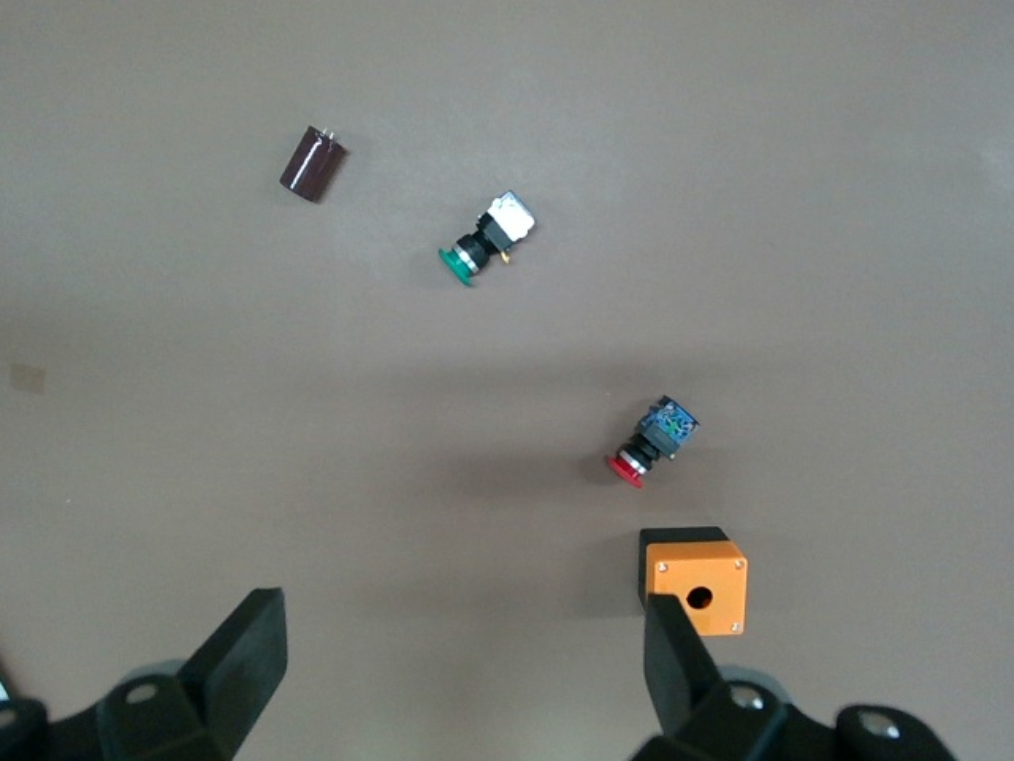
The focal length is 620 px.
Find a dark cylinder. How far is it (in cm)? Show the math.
Location: (314, 164)
Edge pixels: (297, 194), (330, 134)
Apparent span = sqrt((330 - 297)^2 + (194 - 134)^2) = 68 px
Real span: about 5.3 cm
Distance = focal length * real span / apparent span = 620 * 5.3 / 68 = 48.3 cm
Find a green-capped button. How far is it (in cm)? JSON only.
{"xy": [485, 246], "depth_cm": 49.1}
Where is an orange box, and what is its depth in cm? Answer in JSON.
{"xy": [696, 581], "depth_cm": 50.6}
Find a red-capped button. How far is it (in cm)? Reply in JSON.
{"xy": [653, 444], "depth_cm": 52.0}
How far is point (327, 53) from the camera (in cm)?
48.3
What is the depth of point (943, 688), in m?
0.600
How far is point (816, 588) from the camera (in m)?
0.578
